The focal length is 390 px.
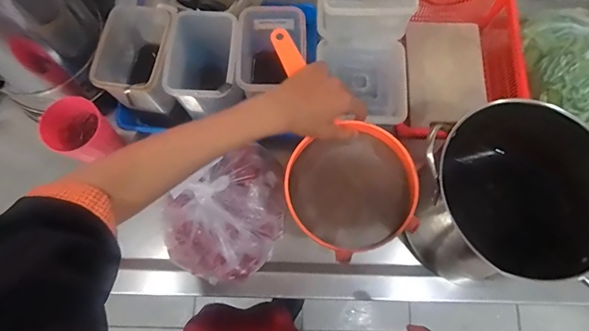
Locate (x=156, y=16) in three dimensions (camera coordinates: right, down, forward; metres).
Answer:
(-0.254, -0.273, 0.711)

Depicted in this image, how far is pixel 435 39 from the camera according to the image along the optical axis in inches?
31.50

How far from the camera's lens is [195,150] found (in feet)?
1.400

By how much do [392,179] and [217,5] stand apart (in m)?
0.390

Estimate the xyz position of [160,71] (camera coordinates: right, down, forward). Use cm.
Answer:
(-20.5, -14.5, 59.3)

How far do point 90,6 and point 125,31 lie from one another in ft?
0.764

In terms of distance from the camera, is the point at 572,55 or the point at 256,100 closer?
the point at 256,100

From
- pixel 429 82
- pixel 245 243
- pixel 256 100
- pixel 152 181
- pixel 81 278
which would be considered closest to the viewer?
pixel 81 278

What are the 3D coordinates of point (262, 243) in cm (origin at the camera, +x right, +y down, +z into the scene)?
(-5.2, 12.8, 63.8)

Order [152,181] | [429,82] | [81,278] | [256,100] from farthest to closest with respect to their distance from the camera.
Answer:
[429,82], [256,100], [152,181], [81,278]

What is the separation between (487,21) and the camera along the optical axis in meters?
0.803

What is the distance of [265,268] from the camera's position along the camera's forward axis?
0.668 m

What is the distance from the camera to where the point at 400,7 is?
1.913 ft

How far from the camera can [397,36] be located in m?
0.624

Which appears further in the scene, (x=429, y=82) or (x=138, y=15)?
(x=429, y=82)

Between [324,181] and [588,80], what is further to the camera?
[588,80]

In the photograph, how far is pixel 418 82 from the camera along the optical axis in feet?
2.552

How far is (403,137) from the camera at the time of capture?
2.423ft

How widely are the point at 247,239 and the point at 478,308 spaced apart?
3.768 feet

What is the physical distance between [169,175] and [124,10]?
1.235ft

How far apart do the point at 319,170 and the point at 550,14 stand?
562 mm

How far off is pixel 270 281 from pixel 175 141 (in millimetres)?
335

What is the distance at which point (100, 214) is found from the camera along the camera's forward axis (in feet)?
1.197
